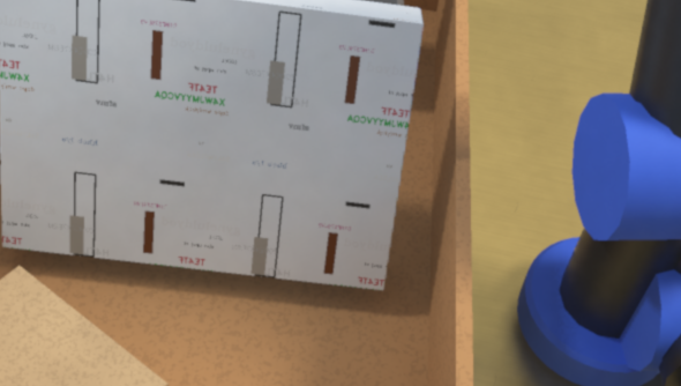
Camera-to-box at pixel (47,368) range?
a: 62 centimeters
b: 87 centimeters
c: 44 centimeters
a: 62 centimeters
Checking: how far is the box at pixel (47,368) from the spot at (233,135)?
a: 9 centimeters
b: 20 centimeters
b: 20 centimeters
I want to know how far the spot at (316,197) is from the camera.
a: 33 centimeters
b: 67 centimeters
b: 67 centimeters
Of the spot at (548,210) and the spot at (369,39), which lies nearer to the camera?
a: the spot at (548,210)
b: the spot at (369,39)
b: the spot at (369,39)
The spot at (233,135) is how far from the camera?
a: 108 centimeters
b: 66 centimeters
b: 66 centimeters
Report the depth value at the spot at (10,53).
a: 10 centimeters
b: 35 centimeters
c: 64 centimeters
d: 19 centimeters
c: 64 centimeters
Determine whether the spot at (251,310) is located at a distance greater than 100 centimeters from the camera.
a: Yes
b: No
b: No
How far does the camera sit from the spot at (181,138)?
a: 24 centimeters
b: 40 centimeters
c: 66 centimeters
c: 66 centimeters
